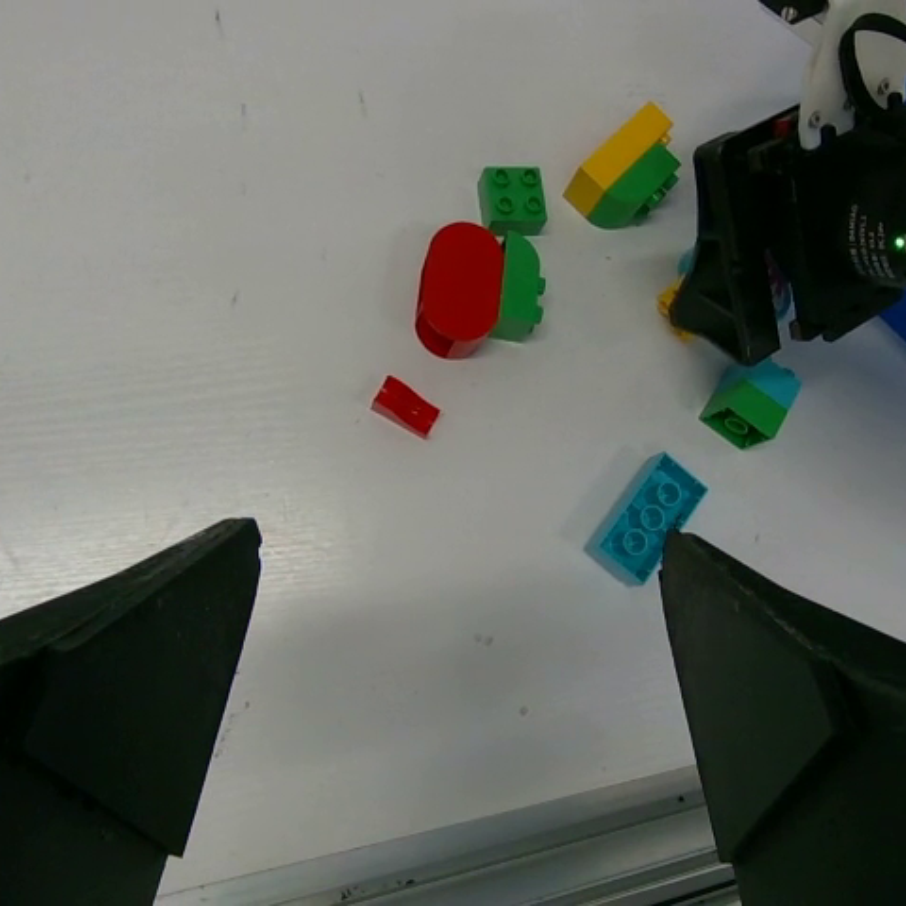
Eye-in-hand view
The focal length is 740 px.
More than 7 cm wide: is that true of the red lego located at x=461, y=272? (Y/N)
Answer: N
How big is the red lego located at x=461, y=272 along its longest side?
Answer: 6.7 cm
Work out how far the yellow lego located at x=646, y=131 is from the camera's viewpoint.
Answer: 40.8 cm
